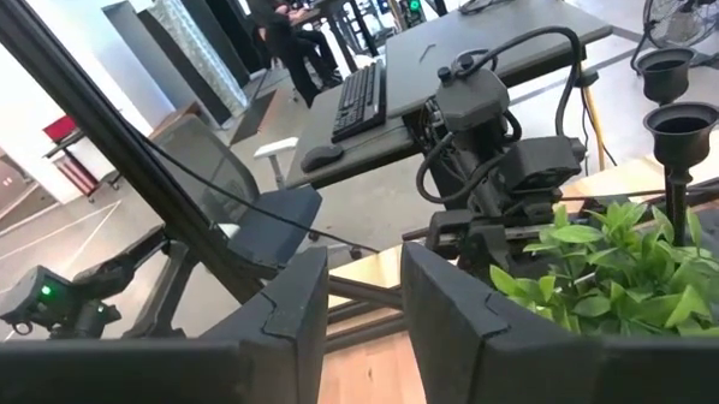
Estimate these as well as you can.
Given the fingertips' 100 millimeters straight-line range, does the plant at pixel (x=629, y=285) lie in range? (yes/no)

No.

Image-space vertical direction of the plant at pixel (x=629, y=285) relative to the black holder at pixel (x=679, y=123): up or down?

Down.

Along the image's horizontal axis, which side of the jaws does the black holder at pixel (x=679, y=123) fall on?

Right.

